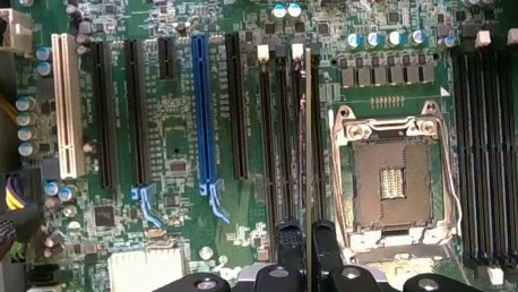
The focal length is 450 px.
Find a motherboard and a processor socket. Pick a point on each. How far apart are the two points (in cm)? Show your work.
Motherboard: at (181, 164), depth ≈ 27.8 cm
Processor socket: at (395, 177), depth ≈ 28.4 cm
Difference across the image ≈ 13.6 cm
Depth difference = 28.4 - 27.8 = 0.6 cm
Distance = √(difference across the image² + depth difference²) = √(13.6² + 0.6²) = 13.6 cm
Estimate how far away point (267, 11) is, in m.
0.282
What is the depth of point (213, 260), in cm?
28.1
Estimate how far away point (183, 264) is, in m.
0.277
